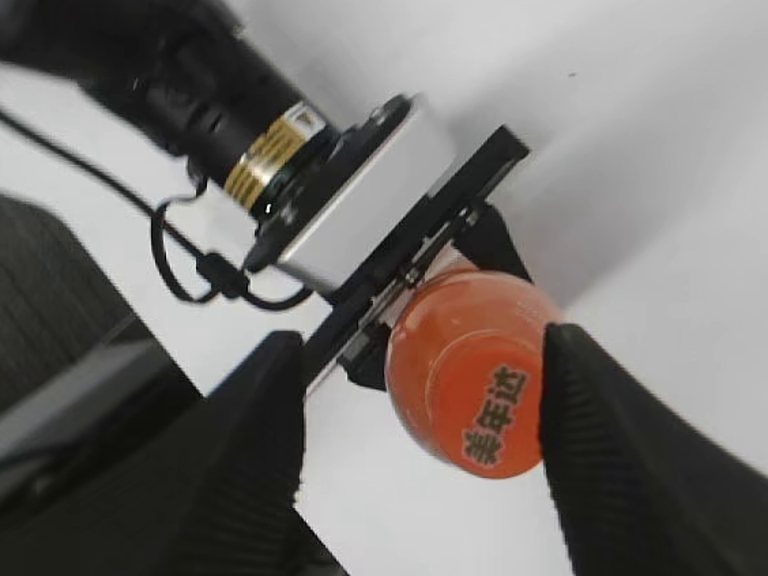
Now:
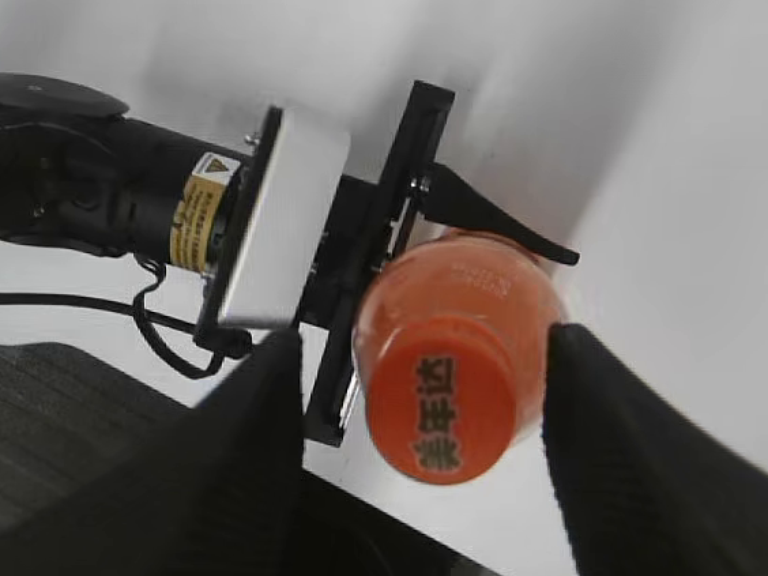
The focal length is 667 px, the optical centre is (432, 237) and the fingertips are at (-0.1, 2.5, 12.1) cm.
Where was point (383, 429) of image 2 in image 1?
[442, 412]
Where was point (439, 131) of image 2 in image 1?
[500, 176]
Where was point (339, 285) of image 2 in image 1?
[369, 276]
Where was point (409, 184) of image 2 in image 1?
[457, 212]
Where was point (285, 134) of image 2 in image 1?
[408, 126]
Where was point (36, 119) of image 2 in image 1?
[184, 4]
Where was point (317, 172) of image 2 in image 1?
[417, 173]
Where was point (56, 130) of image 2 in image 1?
[191, 21]
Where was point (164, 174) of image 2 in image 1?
[258, 105]
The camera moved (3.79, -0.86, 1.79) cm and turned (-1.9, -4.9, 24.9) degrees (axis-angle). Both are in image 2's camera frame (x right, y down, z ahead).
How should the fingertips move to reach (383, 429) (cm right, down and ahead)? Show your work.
Same point in image 1: (442, 412)
Lens distortion: small
With the camera's turn undone = (442, 412) rotated by (1.9, 4.9, -24.9) degrees = (566, 358)
Disparity in x = 566 - 383 = 183 px
Pixels from centre = 566 - 432 = 134 px
Depth = (focal length * move right - pixels from centre * move ahead) / disparity = (667 * 3.79 - 134 * 1.79) / 183 = (2527.93 - 239.86) / 183 = 2288.07 / 183 = 12.5 cm
Right of the camera = (x - centre x) * depth / focal length = (383 - 432) * 12.5 / 667 = -0.9 cm
Down from the camera = (y - centre y) * depth / focal length = (429 - 237) * 12.5 / 667 = 3.6 cm
Offset = (right, down, depth) - fingertips = (-0.9, 3.6, 12.5) - (-0.1, 2.5, 12.1) = (-0.8, 1.1, 0.4) cm
Would the fingertips close on that exact spot? maybe
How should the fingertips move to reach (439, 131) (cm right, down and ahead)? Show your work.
Same point in image 1: (500, 176)
Lens distortion: small
With the camera's turn undone = (500, 176) rotated by (1.9, 4.9, -24.9) degrees = (519, 118)
Disparity in x = 519 - 439 = 80 px
Pixels from centre = 519 - 432 = 87 px
Depth = (focal length * move right - pixels from centre * move ahead) / disparity = (667 * 3.79 - 87 * 1.79) / 80 = (2527.93 - 155.73) / 80 = 2372.2 / 80 = 29.7 cm
Right of the camera = (x - centre x) * depth / focal length = (439 - 432) * 29.7 / 667 = 0.3 cm
Down from the camera = (y - centre y) * depth / focal length = (131 - 237) * 29.7 / 667 = -4.7 cm
Offset = (right, down, depth) - fingertips = (0.3, -4.7, 29.7) - (-0.1, 2.5, 12.1) = (0.4, -7.2, 17.6) cm
Would the fingertips close on that exact spot? no
